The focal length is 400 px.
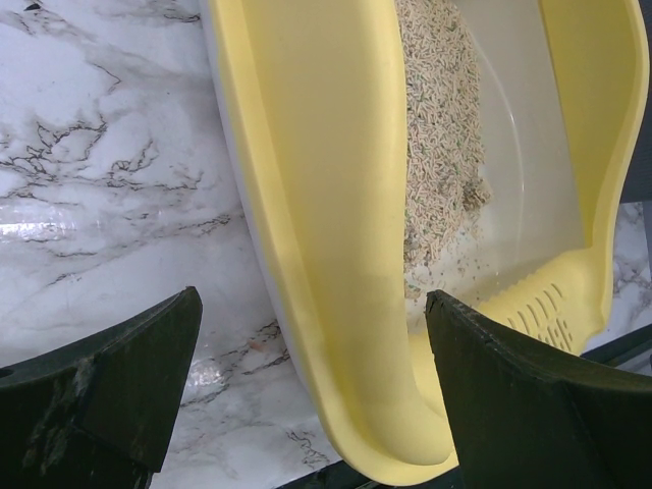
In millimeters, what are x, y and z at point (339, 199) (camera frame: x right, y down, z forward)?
(4, -19, 154)

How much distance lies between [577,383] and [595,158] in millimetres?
297

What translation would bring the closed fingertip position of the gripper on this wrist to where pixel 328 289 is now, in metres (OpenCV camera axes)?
(0.006, -0.002, 0.021)

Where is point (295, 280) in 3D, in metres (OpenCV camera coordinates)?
(-0.014, 0.013, 0.168)

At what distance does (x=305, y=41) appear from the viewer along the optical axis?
14.7 cm

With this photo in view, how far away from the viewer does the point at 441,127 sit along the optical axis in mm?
323

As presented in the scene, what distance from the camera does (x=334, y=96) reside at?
14.3 centimetres

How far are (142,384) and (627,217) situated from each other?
2.192 feet

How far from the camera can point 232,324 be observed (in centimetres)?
24.3

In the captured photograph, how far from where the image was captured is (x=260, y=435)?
0.810ft

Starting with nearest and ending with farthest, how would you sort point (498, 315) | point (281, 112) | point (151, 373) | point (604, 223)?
point (151, 373)
point (281, 112)
point (498, 315)
point (604, 223)

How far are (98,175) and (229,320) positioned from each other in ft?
0.353

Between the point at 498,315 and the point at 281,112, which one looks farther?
the point at 498,315

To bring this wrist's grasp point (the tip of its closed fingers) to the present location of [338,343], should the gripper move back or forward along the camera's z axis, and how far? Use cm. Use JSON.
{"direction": "forward", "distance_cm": 2.5}

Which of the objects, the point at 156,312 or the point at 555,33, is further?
the point at 555,33

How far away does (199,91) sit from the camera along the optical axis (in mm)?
241

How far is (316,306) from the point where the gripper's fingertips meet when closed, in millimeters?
24

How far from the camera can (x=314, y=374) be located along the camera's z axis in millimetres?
178

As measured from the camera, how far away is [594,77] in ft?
0.931

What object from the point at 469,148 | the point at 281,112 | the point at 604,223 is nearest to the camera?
the point at 281,112

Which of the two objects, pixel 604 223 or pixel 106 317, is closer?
pixel 106 317

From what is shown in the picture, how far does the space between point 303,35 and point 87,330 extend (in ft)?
0.572

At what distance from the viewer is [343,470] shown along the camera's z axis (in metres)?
0.278

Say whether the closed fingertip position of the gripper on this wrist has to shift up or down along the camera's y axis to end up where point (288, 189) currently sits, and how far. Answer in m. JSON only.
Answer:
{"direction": "up", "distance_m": 0.044}

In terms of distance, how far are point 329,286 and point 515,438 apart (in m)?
0.100

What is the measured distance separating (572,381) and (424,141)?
268mm

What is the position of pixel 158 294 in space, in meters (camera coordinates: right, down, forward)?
(-0.095, 0.025, 0.221)
